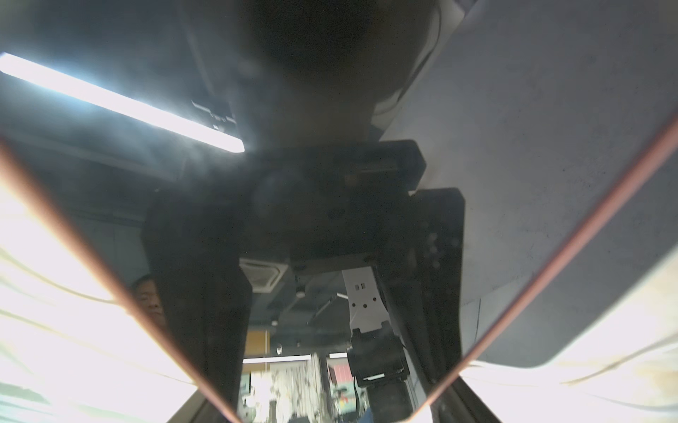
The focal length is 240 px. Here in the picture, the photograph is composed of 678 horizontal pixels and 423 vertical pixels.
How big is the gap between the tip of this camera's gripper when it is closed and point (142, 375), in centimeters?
15.2

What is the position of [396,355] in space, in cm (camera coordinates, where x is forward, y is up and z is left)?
(6.6, -3.4, -1.7)

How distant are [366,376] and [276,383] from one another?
8.9cm

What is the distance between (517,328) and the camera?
0.11 meters

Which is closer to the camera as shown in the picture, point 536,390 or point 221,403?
point 221,403

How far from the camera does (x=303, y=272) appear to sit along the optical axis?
0.06m

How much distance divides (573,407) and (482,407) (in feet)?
0.58

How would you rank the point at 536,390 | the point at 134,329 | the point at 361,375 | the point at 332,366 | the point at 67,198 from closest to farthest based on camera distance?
the point at 67,198 < the point at 361,375 < the point at 332,366 < the point at 134,329 < the point at 536,390

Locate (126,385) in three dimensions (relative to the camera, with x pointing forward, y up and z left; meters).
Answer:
(0.166, -0.105, 0.146)

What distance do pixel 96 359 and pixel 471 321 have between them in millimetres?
215

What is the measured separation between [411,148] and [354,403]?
9.6cm

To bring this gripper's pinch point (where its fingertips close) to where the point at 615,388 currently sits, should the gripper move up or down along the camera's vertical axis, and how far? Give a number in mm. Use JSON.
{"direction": "down", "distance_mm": 48}

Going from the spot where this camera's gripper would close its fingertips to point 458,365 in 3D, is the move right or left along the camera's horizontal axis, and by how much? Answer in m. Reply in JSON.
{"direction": "right", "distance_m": 0.037}

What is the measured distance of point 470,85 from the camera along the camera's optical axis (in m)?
0.05

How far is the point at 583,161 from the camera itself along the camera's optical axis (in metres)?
0.04

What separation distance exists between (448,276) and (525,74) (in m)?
0.04

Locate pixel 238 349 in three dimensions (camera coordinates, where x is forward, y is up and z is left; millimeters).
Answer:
(78, -39, 32)

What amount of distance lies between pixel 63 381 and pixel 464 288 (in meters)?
0.26

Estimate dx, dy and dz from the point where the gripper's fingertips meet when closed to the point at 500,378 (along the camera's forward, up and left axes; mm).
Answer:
(57, -41, -105)

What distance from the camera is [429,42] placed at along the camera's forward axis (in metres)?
0.05

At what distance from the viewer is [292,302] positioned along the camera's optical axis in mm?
92

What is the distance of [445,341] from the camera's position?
0.06m

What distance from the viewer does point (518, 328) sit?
11.4 cm

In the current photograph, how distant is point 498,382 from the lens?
0.506ft

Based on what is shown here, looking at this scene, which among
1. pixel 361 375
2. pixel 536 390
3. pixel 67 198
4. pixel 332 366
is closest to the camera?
pixel 67 198

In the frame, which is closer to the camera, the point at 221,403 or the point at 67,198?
the point at 67,198

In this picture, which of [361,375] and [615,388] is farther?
[615,388]
